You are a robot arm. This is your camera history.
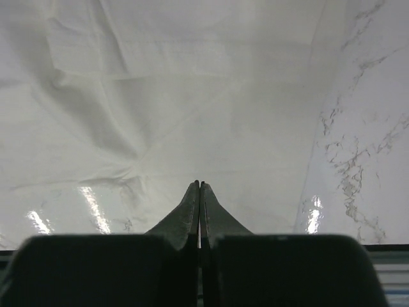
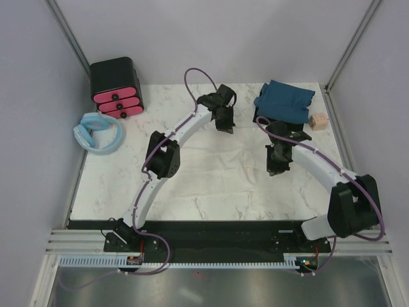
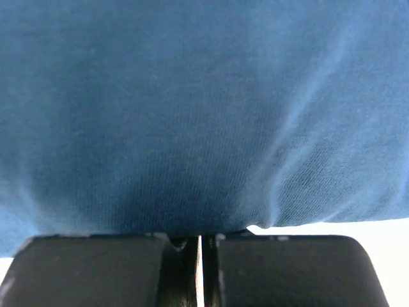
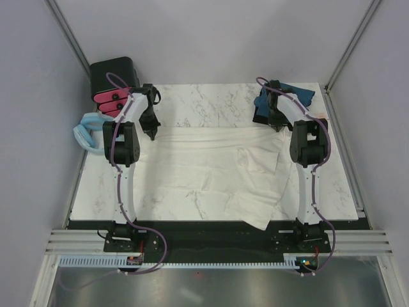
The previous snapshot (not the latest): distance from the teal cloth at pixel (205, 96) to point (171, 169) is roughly 0.9 inches
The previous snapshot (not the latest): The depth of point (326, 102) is 2.8 inches.
